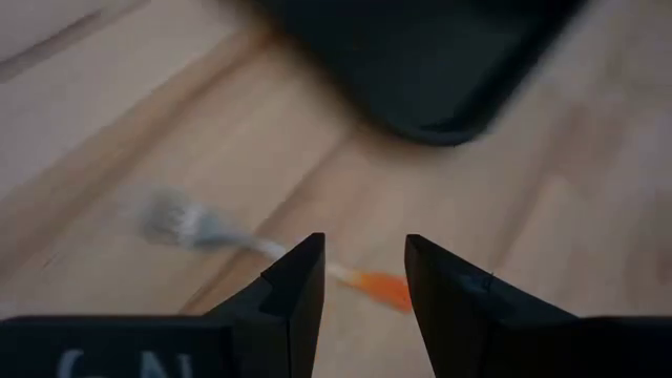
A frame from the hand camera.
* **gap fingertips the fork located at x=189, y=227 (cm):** 12
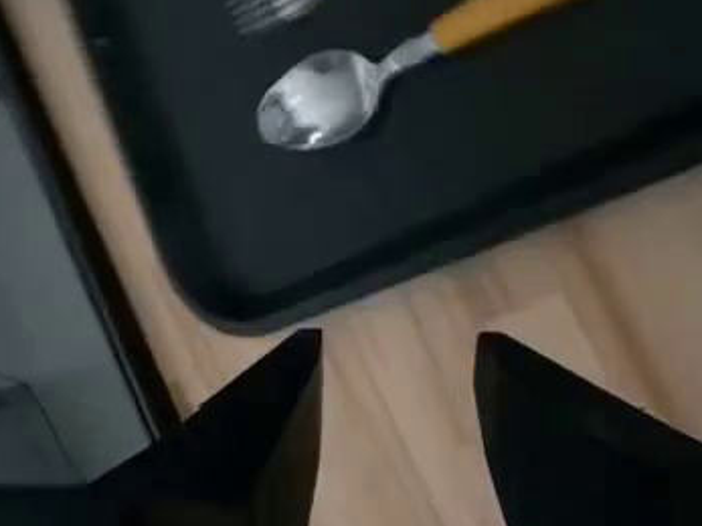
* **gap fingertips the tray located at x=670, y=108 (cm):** 19
